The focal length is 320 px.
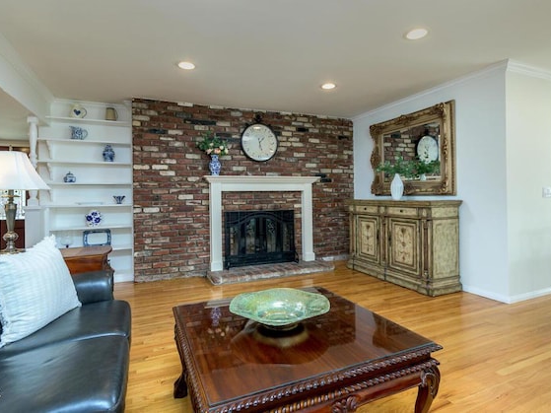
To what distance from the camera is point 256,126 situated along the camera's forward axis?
4799 mm

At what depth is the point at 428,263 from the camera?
11.6 feet

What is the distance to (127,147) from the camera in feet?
14.6

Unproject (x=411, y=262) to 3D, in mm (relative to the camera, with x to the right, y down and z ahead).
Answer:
(1588, 656, 3744)

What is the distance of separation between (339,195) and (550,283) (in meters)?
2.90

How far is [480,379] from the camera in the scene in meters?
1.90

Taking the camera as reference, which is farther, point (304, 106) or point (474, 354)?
point (304, 106)

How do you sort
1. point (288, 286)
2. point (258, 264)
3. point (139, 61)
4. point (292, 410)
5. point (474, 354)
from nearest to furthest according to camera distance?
point (292, 410), point (474, 354), point (139, 61), point (288, 286), point (258, 264)

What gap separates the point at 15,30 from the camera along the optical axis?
7.93 feet

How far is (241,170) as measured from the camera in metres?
4.75

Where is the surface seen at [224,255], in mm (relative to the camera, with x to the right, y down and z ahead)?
(-730, 701, 4547)

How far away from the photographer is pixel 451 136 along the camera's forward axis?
12.3 feet

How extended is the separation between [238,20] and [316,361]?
89.6 inches

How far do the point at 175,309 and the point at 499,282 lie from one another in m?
3.22

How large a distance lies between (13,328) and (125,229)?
304 centimetres

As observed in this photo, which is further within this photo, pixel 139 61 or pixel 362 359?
pixel 139 61

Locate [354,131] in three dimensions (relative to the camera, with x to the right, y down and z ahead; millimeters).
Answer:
(1347, -1281, 5475)

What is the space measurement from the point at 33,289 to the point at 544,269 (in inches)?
179

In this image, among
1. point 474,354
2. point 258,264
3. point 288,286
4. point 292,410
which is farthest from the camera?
point 258,264

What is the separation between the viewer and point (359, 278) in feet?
13.9

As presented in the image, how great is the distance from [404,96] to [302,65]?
5.90 ft

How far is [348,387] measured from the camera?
1227 mm

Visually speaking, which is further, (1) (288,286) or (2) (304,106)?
(2) (304,106)
